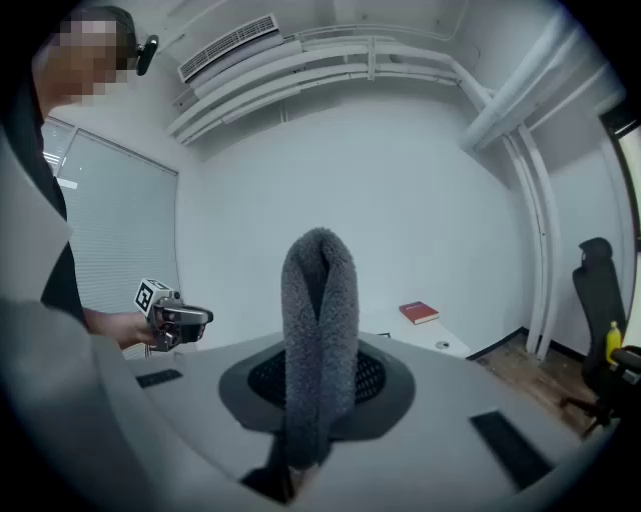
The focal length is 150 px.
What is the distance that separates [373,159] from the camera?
1.073 m

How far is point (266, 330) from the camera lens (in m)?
1.188

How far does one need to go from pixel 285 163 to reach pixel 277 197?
328 mm

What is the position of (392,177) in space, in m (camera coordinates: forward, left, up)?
(1.048, -0.559, 0.599)

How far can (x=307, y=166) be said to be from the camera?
3.806ft

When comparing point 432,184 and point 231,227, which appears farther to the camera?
point 231,227

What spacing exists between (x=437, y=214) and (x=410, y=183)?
0.321 metres

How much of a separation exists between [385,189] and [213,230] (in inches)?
62.43

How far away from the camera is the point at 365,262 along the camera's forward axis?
1.080m

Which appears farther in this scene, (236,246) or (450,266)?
(236,246)

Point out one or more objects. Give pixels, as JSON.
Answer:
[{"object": "cloth", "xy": [318, 329]}]

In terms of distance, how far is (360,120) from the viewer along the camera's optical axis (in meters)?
1.091

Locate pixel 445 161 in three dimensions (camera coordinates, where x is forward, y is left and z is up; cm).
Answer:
(96.3, -107.4, 79.9)

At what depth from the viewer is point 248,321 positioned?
1214 mm

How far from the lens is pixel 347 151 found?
1108mm

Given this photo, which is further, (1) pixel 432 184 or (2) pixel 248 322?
(2) pixel 248 322

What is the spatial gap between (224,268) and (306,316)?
1.487 m

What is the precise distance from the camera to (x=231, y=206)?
4.169 ft
